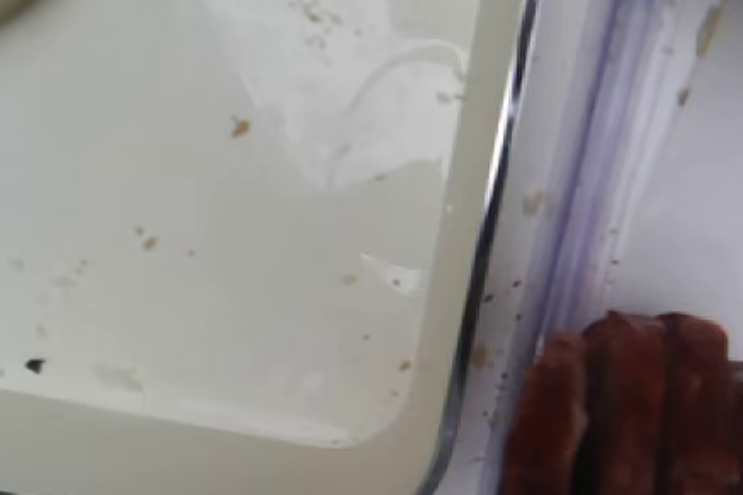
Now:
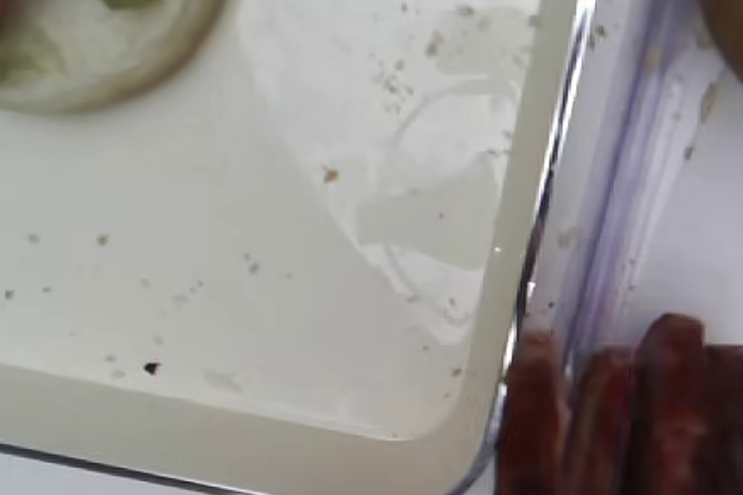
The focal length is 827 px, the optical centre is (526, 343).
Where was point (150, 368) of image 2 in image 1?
[33, 365]
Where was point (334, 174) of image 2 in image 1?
[244, 126]
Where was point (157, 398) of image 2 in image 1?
[45, 402]
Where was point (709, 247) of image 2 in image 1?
[708, 213]
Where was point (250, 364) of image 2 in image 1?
[156, 360]
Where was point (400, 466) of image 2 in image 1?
[340, 479]
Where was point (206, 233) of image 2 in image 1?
[90, 202]
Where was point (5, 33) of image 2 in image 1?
out of view
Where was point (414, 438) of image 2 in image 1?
[357, 444]
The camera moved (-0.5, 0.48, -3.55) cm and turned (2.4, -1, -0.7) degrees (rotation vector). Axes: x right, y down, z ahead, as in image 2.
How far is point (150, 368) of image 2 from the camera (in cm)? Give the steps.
Match in image 1: (33, 365)
Lens distortion: small
Without the rotation = (33, 365) rotated by (-2.4, 1, 0.7) degrees = (51, 393)
Disparity in x = 51 - 150 = -99 px
Pixels from centre = 51 - 526 = -475 px
Depth = (focal length × move right - pixels from centre × move ahead) / disparity = (827 × (-0.5) - (-475) × (-3.55)) / (-99) = (-413.5 - 1686.25) / (-99) = -2099.75 / (-99) = 21.2 cm
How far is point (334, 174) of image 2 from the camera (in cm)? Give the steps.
Match in image 1: (244, 126)
Lens distortion: small
Without the rotation = (244, 126) rotated by (-2.4, 1, 0.7) degrees = (265, 160)
Disparity in x = 265 - 334 = -69 px
Pixels from centre = 265 - 526 = -261 px
Depth = (focal length × move right - pixels from centre × move ahead) / disparity = (827 × (-0.5) - (-261) × (-3.55)) / (-69) = (-413.5 - 926.55) / (-69) = -1340.05 / (-69) = 19.4 cm
